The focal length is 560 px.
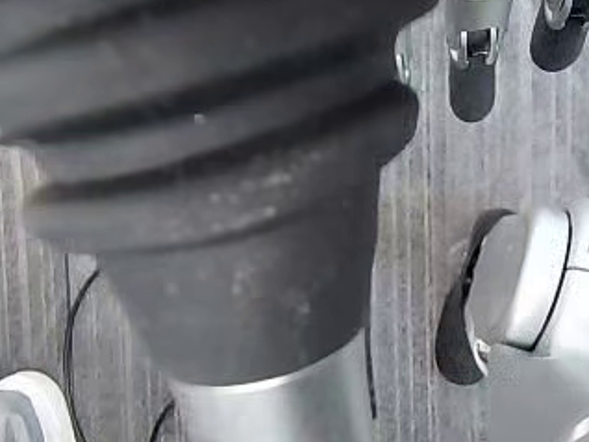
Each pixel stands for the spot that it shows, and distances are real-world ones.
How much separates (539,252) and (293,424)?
23.1 cm

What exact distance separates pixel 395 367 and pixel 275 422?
57.2 centimetres

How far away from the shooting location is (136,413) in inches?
26.53

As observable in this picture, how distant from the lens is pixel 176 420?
2.169 feet

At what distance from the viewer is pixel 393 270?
60.3cm

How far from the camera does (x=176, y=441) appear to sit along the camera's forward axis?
2.166 feet

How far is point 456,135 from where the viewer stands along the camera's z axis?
0.588m

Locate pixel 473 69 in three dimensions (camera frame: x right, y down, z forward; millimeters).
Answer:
(58, -49, 182)

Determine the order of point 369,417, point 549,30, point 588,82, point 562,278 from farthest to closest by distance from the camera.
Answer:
1. point 588,82
2. point 562,278
3. point 549,30
4. point 369,417

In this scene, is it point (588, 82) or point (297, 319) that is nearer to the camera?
point (297, 319)

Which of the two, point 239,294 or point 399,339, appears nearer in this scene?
point 239,294

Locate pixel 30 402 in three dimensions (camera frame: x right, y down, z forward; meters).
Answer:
(-0.317, 0.220, 0.681)

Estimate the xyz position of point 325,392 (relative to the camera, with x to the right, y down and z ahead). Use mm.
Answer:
(4, 20, 63)

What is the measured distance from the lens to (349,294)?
0.209 feet

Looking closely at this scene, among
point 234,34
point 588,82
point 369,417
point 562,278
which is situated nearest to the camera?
point 234,34

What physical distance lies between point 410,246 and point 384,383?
0.513 ft

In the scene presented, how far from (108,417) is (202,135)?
713 millimetres

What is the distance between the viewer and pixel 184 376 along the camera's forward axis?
6.1 centimetres

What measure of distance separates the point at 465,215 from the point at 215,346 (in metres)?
0.560

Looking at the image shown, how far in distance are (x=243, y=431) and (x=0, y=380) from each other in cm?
76.2

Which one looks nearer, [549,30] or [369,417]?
[369,417]

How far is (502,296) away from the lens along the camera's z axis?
0.292 meters

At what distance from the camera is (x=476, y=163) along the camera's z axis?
0.584m
